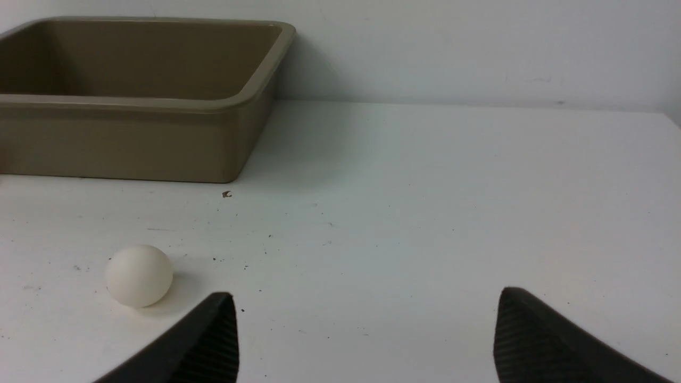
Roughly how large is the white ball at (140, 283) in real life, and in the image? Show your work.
Real size ≈ 3.9 cm
Opposite edges: (133, 245), (145, 305)
Size in the image = √((145 - 133)² + (305 - 245)²) = 61 px
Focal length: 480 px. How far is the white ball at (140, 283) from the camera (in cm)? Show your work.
Depth = focal length · real size / size in the image = 480 · 3.9 / 61 = 30.7 cm
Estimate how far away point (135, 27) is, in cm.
54.1
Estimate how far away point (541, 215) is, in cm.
40.7
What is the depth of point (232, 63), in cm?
55.3
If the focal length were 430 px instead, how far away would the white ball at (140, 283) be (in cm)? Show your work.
Depth = focal length · real size / size in the image = 430 · 3.9 / 61 = 27.5 cm
